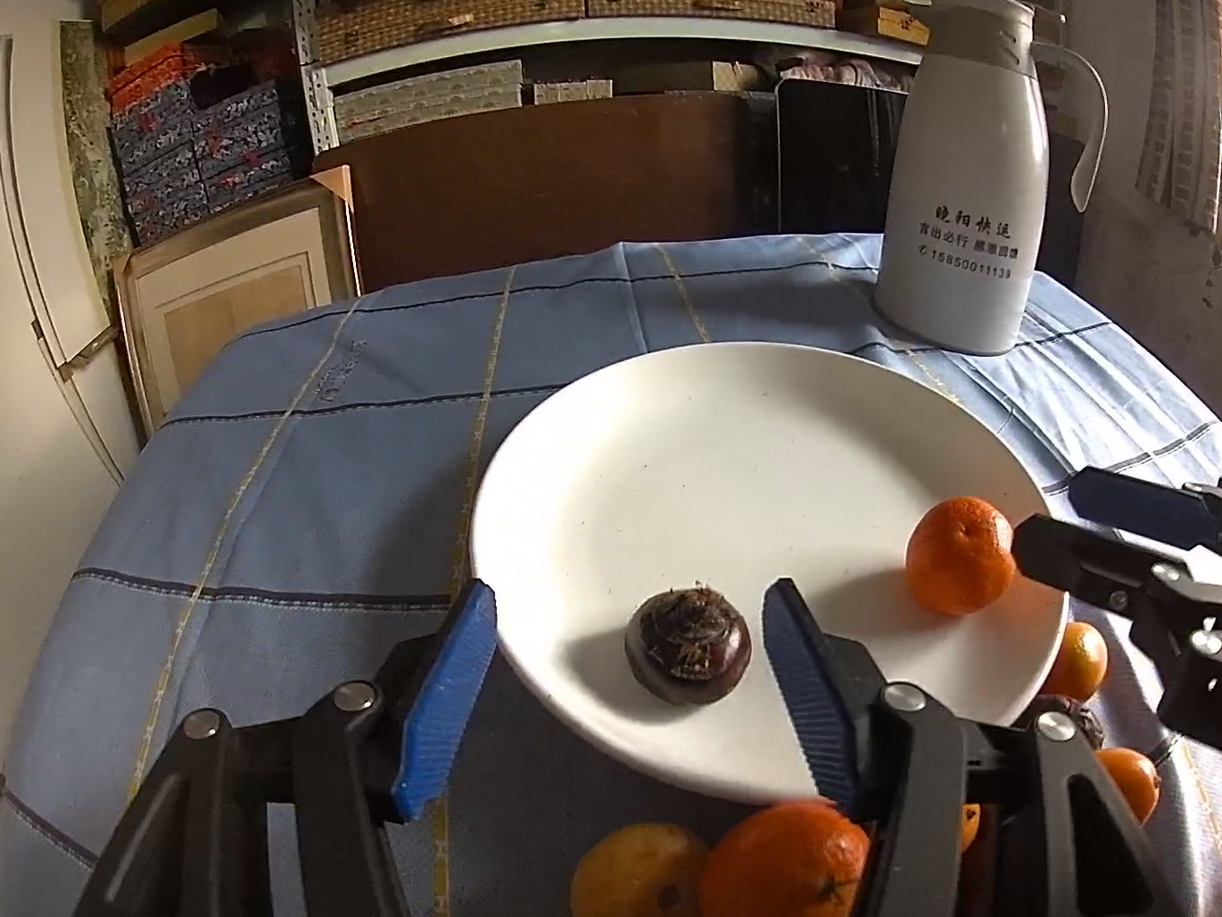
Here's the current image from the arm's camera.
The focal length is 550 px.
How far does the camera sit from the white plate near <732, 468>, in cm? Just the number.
27.2
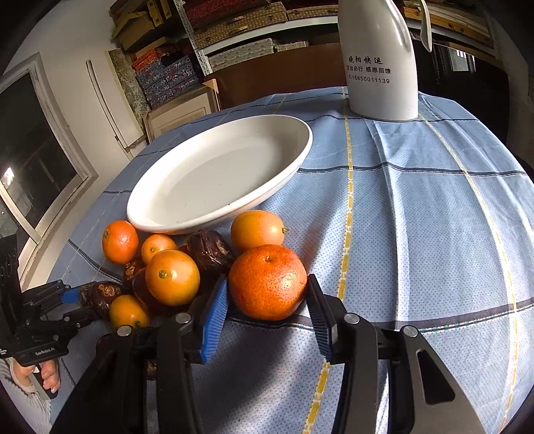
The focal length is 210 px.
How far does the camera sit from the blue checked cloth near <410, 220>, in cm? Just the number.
14.1
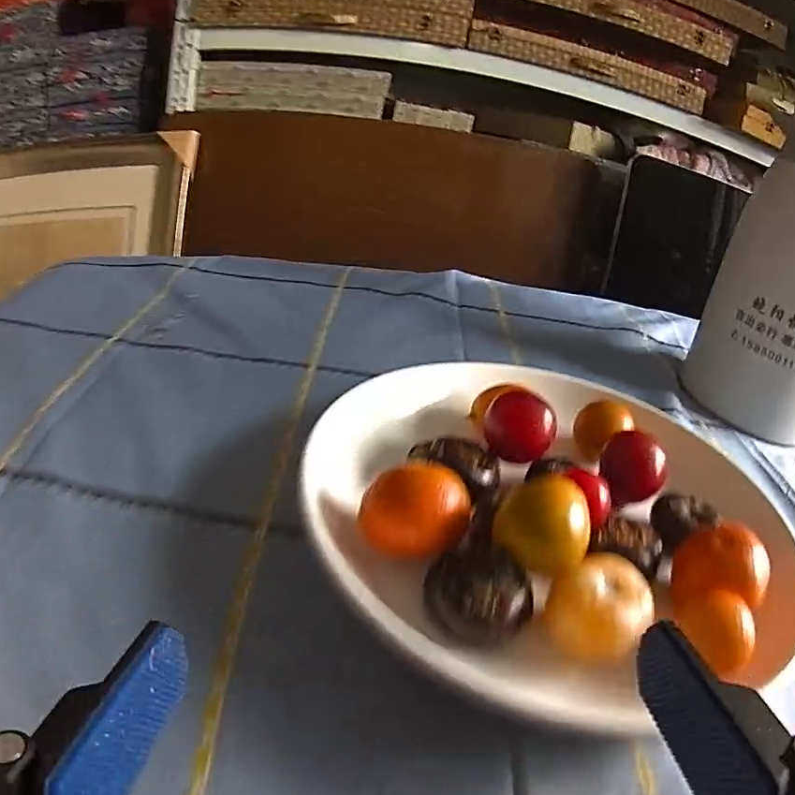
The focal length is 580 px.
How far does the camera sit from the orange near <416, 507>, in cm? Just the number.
21.8
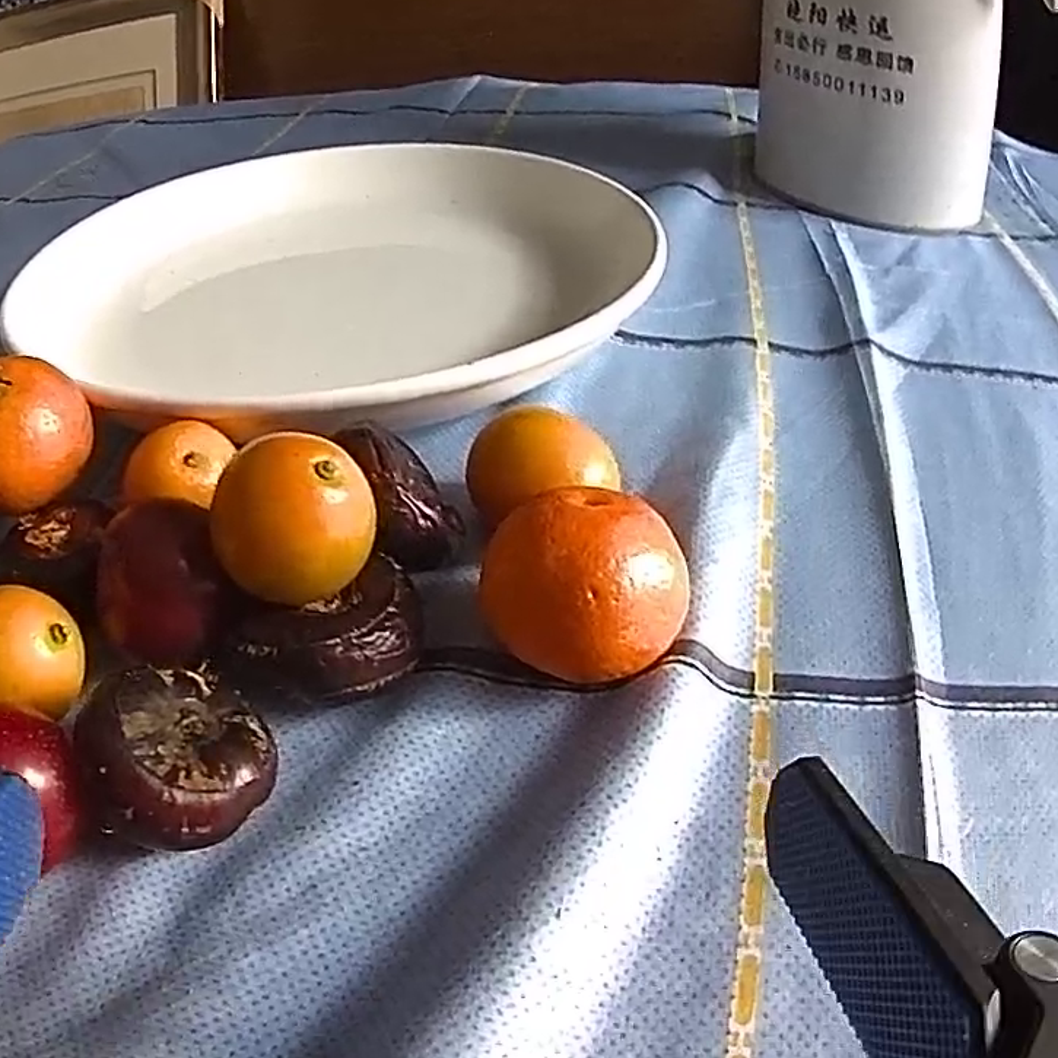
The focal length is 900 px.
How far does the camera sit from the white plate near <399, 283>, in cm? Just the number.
36.1
